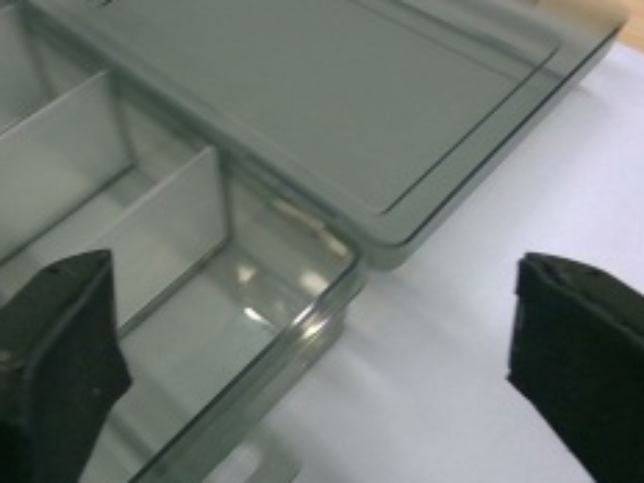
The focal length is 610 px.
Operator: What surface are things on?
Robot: A plain white surface.
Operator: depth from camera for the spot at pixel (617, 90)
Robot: 23.5 centimeters.
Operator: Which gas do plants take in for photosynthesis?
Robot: Plants take in carbon dioxide for photosynthesis.
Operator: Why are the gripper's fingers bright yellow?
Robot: They aren't; they're black.
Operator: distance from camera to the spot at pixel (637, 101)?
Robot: 23.1 centimeters.
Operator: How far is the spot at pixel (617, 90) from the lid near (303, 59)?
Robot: 11.8 centimeters.
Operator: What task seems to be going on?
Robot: The gripper seems to be handling a clear divided container, perhaps to open or close it.
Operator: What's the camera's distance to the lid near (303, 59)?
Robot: 24.1 centimeters.
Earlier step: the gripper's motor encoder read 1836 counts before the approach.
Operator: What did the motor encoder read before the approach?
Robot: It read 1836 counts.
